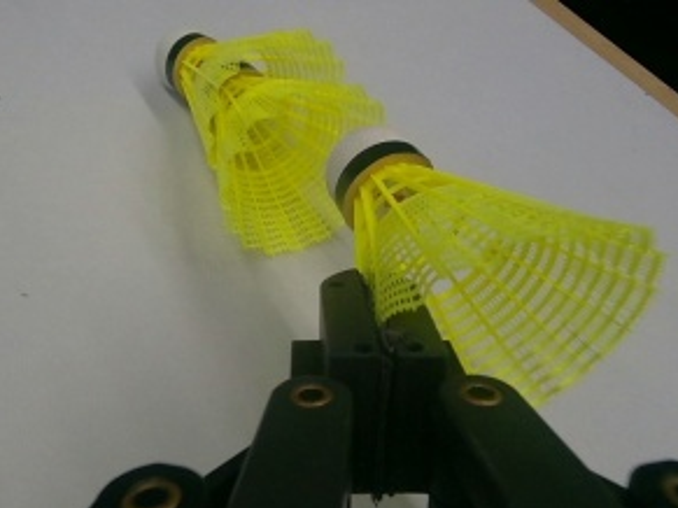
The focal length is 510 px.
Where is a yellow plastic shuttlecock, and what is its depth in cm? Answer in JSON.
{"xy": [271, 101], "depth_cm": 17.1}
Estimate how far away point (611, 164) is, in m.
0.289
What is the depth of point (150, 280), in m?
0.165
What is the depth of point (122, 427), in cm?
13.7
